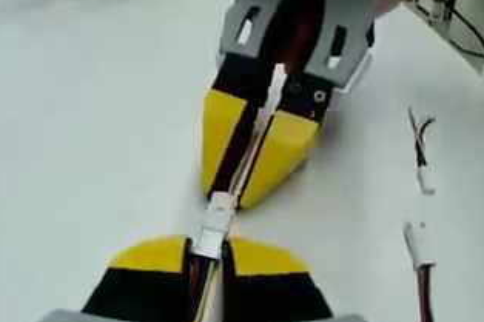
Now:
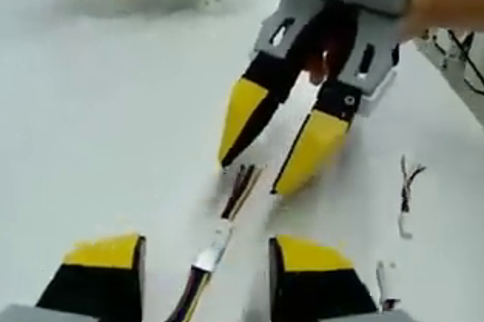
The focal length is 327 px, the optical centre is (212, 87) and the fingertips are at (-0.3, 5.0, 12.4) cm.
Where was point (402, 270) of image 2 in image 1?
[430, 229]
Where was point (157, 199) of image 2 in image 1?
[145, 183]
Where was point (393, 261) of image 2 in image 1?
[422, 220]
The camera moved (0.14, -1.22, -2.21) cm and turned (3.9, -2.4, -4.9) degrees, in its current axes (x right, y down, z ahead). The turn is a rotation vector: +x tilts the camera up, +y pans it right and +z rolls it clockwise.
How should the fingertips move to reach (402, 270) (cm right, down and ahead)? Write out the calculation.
Same point in image 1: (430, 229)
Lens distortion: noticeable, but triangulation still works here
With the camera's turn undone = (430, 229) rotated by (-3.9, 2.4, 4.9) degrees = (444, 281)
Parallax in x = 444 − 402 = 42 px
Pixels from centre = 444 − 212 = 232 px
Depth = (focal length × move right − pixels from centre × move ahead) ÷ parallax = (327 × 0.14 − 232 × (-2.21)) ÷ 42 = (45.78 − (-512.72)) ÷ 42 = 558.5 ÷ 42 = 13.3 cm
Right of the camera ≈ 10.2 cm
Down from the camera ≈ 9.9 cm
Offset = (right, down, depth) − fingertips = (10.2, 9.9, 13.3) − (-0.3, 5.0, 12.4) = (10.5, 4.9, 0.9) cm
Is that point where the fingertips would close? no
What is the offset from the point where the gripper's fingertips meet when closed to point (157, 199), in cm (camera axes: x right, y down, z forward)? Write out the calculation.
Same point in image 1: (145, 183)
Lens distortion: small
With the camera's turn undone = (145, 183) rotated by (-3.9, 2.4, 4.9) degrees = (149, 201)
Parallax in x = 149 − 157 = -8 px, too small to triangulate
Depth by eye ≈ 18.5 cm
Right of the camera ≈ -3.2 cm
Down from the camera ≈ 6.7 cm
Offset = (right, down, depth) − fingertips = (-3.2, 6.7, 18.5) − (-0.3, 5.0, 12.4) = (-2.9, 1.7, 6.1) cm
Is that point where the fingertips would close? no
